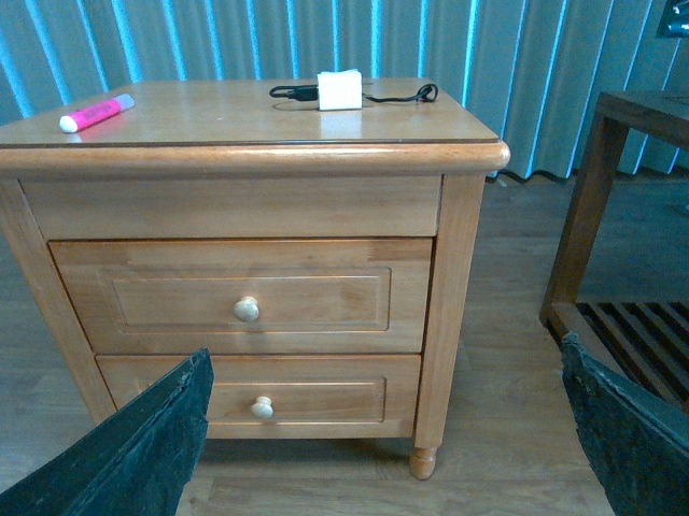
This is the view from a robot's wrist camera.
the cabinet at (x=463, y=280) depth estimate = 0.42 m
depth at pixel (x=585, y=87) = 1.53 m
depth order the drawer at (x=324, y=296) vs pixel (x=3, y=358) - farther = Pixel (x=3, y=358)
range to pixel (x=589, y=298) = 0.93 m
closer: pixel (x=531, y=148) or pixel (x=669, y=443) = Pixel (x=669, y=443)
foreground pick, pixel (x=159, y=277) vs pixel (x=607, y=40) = Pixel (x=159, y=277)
